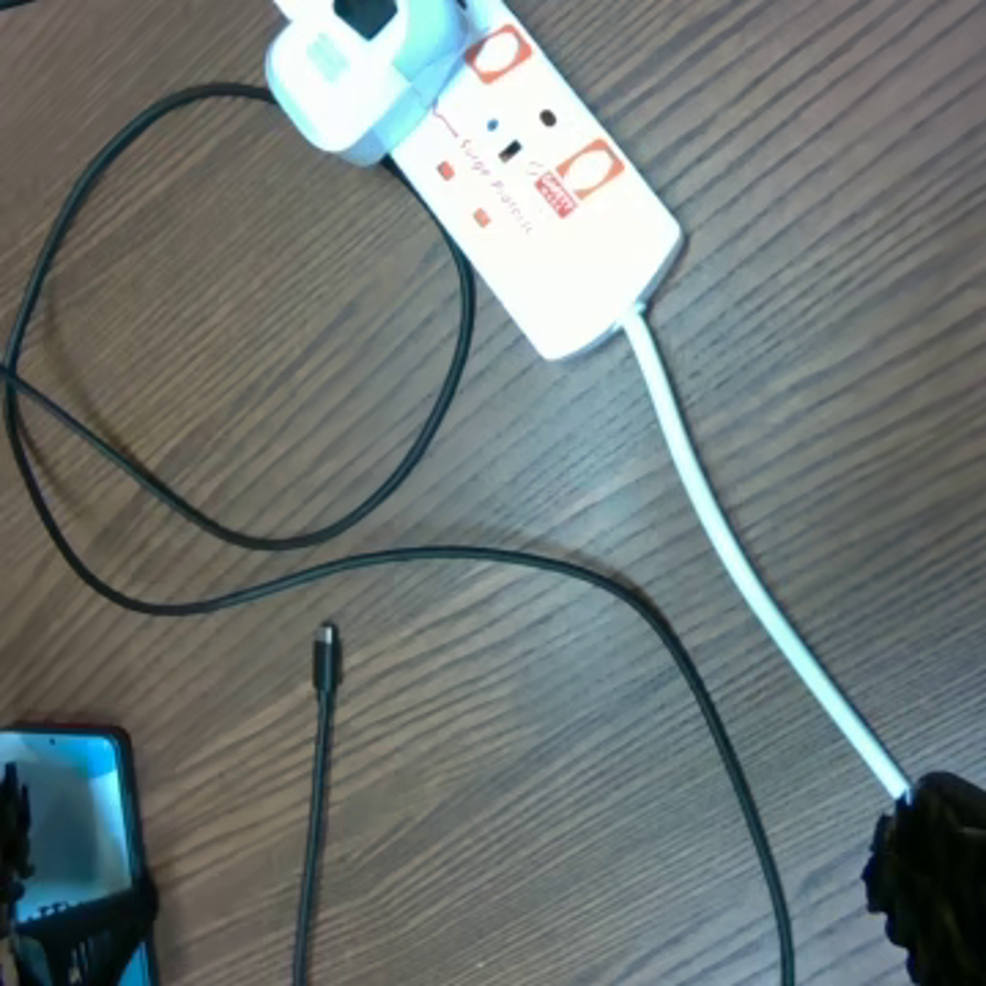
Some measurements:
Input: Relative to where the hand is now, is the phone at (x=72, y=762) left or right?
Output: Left.
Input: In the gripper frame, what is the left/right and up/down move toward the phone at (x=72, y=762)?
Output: Left: 19.1 centimeters / down: 22.0 centimeters.
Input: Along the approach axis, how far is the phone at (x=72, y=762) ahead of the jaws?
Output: 25.3 centimeters.
